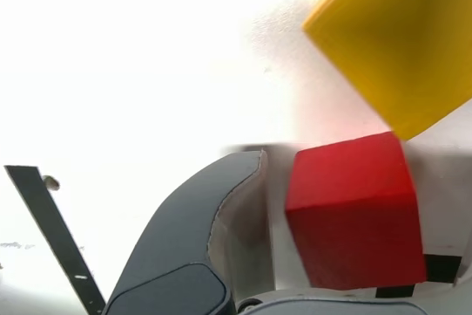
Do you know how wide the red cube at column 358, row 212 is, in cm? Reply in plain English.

Edge to edge, the red cube at column 358, row 212 spans 3.9 centimetres.

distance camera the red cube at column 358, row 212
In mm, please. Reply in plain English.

The red cube at column 358, row 212 lies at roughly 103 millimetres from the camera.

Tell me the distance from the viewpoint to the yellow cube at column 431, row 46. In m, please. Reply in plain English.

Relative to the camera, the yellow cube at column 431, row 46 sits at a depth of 0.077 metres.

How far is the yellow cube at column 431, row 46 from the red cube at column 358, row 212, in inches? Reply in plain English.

As the crow flies, the yellow cube at column 431, row 46 to the red cube at column 358, row 212 is 1.9 inches.

